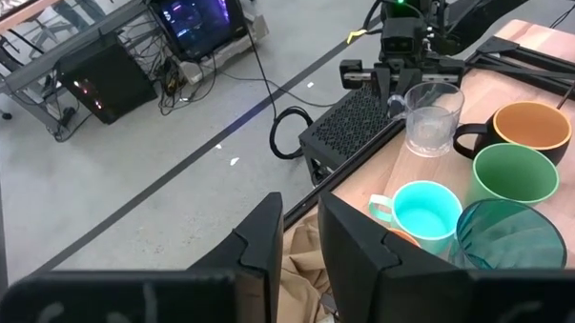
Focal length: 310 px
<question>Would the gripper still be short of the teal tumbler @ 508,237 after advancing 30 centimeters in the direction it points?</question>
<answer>no</answer>
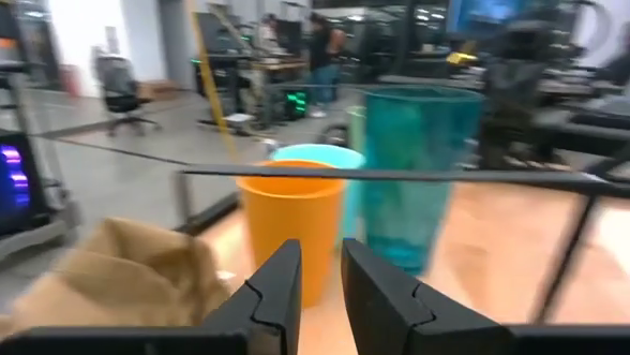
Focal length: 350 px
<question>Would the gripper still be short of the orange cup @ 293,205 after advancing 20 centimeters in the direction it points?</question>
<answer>no</answer>
